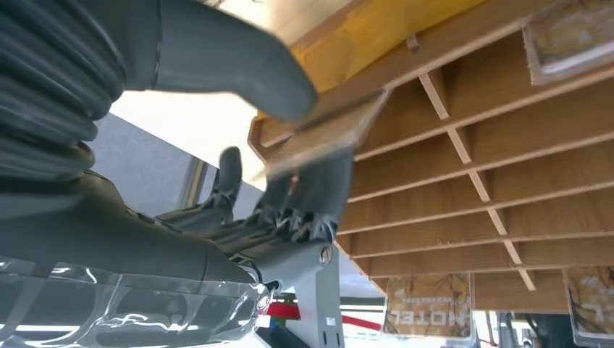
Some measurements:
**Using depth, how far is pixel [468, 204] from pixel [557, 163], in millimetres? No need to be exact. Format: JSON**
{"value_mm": 40}

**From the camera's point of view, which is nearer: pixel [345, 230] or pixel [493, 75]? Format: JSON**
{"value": "pixel [493, 75]"}

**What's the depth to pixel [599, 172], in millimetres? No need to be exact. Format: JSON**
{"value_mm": 123}

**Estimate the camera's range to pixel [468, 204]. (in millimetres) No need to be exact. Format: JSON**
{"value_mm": 155}

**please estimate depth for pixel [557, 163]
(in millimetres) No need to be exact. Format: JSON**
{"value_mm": 134}

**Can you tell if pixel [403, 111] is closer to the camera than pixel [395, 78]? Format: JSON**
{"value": false}

